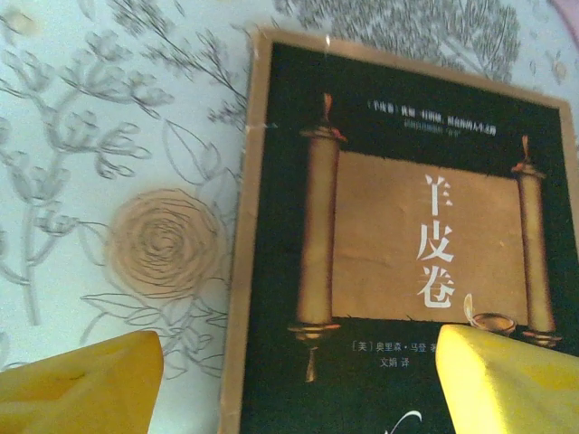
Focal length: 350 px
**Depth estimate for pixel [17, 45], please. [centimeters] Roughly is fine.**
12 cm

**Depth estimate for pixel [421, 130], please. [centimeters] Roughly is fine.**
14 cm

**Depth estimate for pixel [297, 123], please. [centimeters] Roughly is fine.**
12 cm

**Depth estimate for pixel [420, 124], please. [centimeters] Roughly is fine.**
14 cm

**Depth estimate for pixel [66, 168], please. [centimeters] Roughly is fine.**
12 cm

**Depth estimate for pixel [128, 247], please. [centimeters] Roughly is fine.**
12 cm

